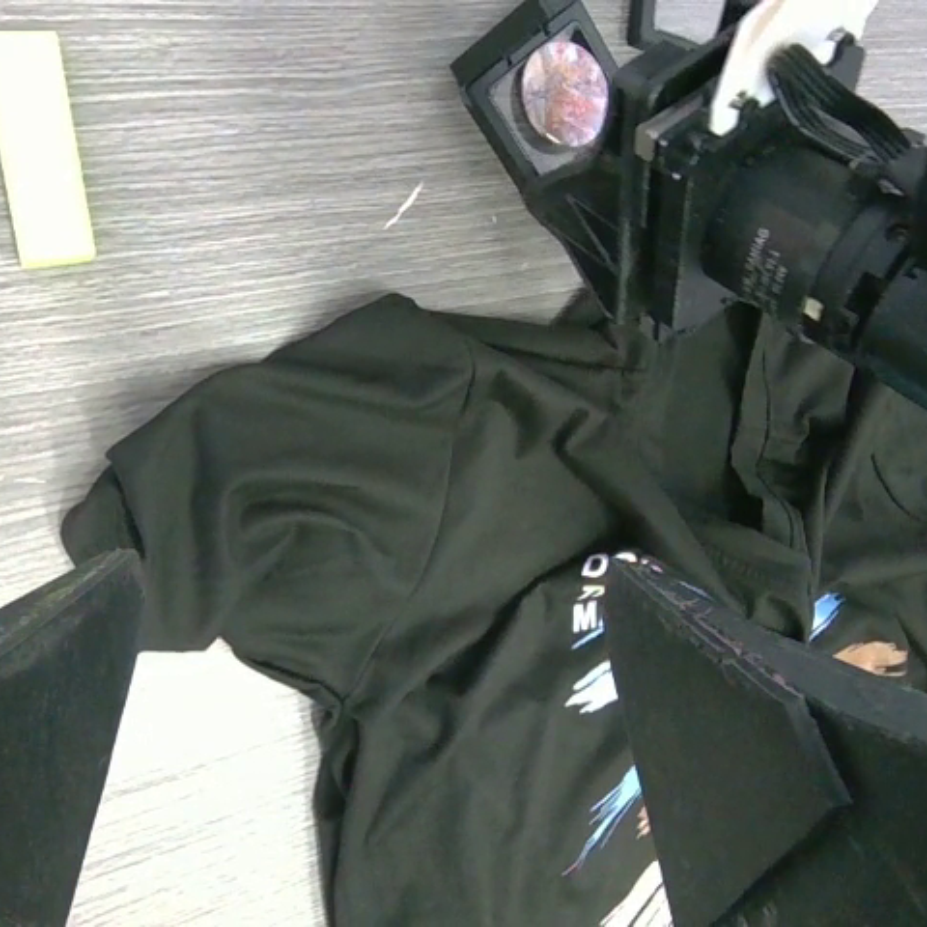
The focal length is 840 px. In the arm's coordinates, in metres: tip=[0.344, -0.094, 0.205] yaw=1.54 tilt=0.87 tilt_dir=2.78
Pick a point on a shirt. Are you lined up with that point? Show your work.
Shirt: at (338, 485)
Where the gripper would land if lowered straight down: (215, 494)
Offset right in the image ≈ 0.048 m
Offset up in the image ≈ 0.000 m
Image right, in the arm's axes = (cos(yaw), sin(yaw)) = (cos(1.54), sin(1.54)) = (0.031, 1.000)
Image up, in the arm's axes = (-sin(yaw), cos(yaw)) = (-1.000, 0.031)
Move = offset right · image right + offset up · image up = 0.048 · (0.031, 1.000) + 0.000 · (-1.000, 0.031) = (0.001, 0.048) m
New position = tip + move = (0.344, -0.094) + (0.001, 0.048) = (0.345, -0.046) m
Distance to move = √(0.001² + 0.048²) = 0.048 m
Lined up (within 0.02 m)? 0.048 ≥ 0.02, so no
